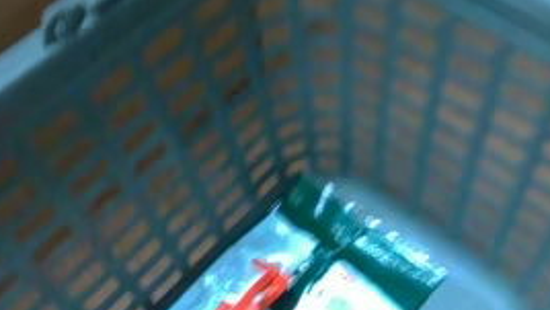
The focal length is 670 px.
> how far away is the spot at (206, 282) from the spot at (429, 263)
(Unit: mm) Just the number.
164
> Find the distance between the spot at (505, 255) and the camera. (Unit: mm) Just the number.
444
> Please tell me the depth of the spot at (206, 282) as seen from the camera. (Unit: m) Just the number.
0.494
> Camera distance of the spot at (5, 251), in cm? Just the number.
36.1
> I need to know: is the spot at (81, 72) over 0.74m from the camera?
No
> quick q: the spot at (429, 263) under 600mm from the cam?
Yes
